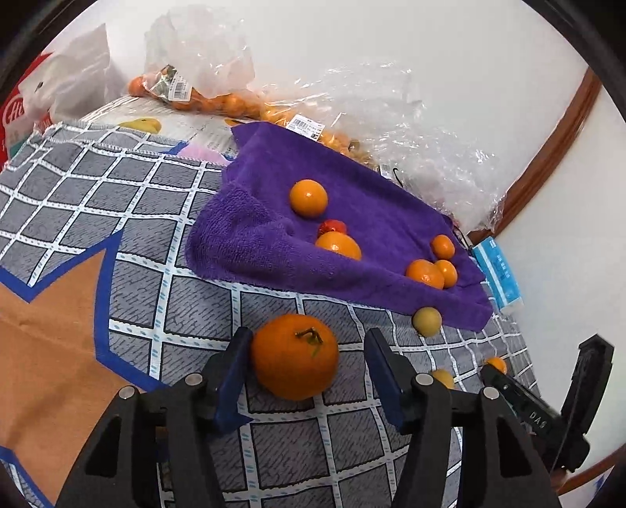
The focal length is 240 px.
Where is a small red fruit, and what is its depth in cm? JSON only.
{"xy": [331, 224], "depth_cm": 18.9}
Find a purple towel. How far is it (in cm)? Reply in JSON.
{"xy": [249, 237], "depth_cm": 11.3}
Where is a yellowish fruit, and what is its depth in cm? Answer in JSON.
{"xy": [427, 320], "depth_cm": 18.9}
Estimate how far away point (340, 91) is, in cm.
32.1
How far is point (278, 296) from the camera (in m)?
0.149
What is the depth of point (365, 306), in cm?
18.3
